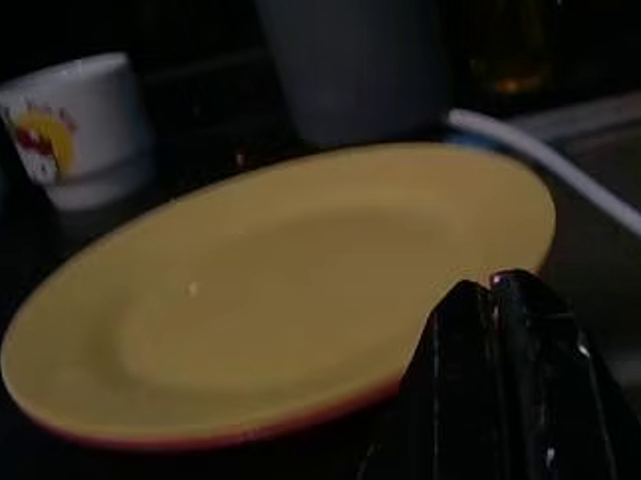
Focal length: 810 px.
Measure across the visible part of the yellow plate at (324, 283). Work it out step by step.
True span ≈ 20.0 cm
Opposite edges: (9, 388), (553, 207)
Apparent span = √((553 - 9)² + (388 - 207)²) = 573 px
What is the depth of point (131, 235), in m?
0.390
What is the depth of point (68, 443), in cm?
27.5
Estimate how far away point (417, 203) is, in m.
0.375
